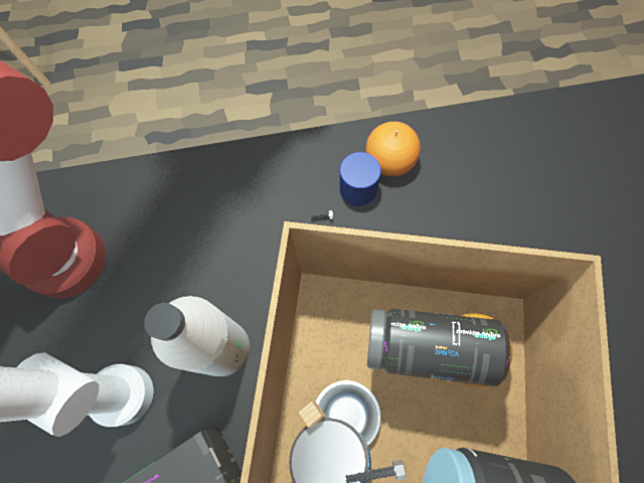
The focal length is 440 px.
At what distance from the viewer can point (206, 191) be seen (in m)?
0.639

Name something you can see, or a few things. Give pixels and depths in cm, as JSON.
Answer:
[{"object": "jar", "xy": [439, 346], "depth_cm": 41.6}, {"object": "cylinder", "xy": [359, 178], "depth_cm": 57.5}, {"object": "cube", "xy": [312, 414], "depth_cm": 46.6}, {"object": "bottle", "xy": [196, 337], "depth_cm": 39.8}]

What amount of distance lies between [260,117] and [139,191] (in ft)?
3.121

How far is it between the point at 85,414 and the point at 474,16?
1.766 meters

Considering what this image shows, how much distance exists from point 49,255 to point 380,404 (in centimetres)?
42.4

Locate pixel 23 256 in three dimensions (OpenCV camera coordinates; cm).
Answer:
(-32.1, 1.6, 47.8)

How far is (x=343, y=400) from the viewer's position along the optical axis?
20.97 inches

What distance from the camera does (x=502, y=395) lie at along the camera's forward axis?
0.533 metres

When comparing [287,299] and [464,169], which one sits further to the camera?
[464,169]

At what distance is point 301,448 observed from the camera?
471mm

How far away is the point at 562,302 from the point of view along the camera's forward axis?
46.6 centimetres

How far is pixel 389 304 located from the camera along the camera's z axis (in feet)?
1.884

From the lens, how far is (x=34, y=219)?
482mm

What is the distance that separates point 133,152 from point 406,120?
3.691 ft

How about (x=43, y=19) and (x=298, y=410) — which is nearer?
(x=298, y=410)

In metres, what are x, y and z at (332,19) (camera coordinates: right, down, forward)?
(0.039, -0.829, 1.659)

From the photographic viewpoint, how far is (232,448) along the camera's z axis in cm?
52.5

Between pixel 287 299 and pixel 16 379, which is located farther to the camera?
pixel 287 299
